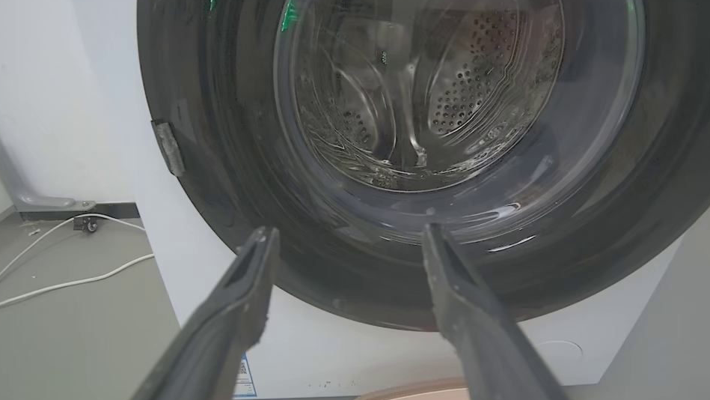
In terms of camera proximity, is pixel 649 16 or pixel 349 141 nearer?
pixel 649 16

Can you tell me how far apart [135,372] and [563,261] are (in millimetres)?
698

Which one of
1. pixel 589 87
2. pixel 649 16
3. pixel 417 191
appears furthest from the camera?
pixel 417 191

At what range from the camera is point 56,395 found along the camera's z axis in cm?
60.0

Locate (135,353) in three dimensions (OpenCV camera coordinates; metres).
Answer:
(-0.412, 0.288, 0.676)

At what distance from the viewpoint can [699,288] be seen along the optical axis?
78.2cm

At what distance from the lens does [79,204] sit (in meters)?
1.031

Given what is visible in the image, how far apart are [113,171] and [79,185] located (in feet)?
0.391

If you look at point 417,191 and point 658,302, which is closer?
point 417,191

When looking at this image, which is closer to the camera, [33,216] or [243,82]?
[243,82]

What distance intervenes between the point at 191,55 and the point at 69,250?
3.143 ft

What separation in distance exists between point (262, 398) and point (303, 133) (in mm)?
427

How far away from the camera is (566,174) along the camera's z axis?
372 mm

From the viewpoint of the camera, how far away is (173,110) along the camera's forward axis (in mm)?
301

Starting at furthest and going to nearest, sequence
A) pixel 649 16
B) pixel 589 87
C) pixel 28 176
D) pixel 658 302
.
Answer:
pixel 28 176 > pixel 658 302 > pixel 589 87 > pixel 649 16

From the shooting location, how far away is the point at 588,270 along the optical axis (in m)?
0.359

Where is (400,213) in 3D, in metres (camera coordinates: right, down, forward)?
(0.051, 0.016, 0.418)

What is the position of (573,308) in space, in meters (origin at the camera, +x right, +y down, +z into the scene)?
(0.285, 0.142, 0.469)

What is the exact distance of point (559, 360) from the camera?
524 millimetres

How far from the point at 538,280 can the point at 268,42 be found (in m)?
0.338

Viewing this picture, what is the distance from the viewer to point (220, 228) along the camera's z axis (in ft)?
1.165

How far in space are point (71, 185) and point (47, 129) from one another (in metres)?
0.165

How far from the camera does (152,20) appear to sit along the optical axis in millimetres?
272
